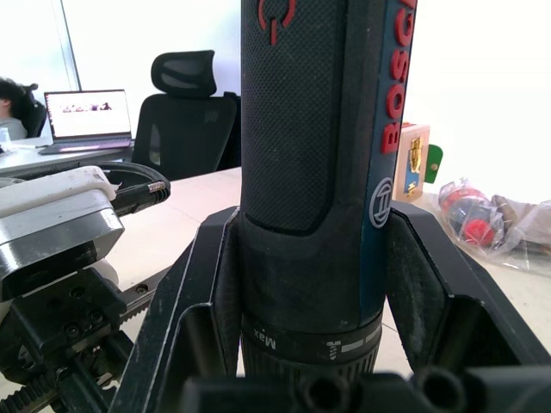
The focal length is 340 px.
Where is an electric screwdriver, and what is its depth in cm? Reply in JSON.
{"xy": [325, 64], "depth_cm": 6.2}
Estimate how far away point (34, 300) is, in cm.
11.6
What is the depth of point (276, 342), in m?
0.08
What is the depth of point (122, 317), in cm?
13.4
